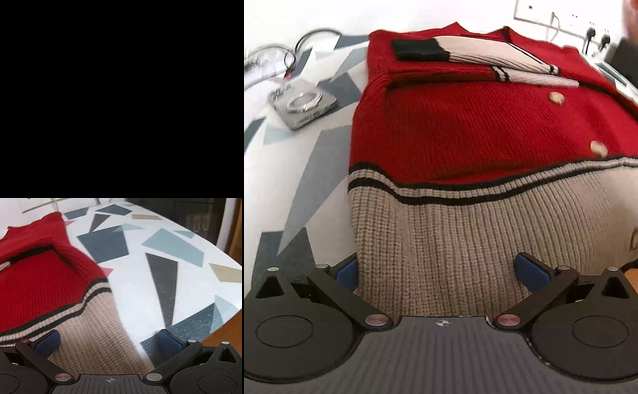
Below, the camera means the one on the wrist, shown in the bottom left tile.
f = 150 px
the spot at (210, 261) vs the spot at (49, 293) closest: the spot at (49, 293)
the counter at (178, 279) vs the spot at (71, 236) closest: the counter at (178, 279)
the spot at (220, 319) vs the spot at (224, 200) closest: the spot at (220, 319)
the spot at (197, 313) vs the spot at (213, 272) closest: the spot at (197, 313)
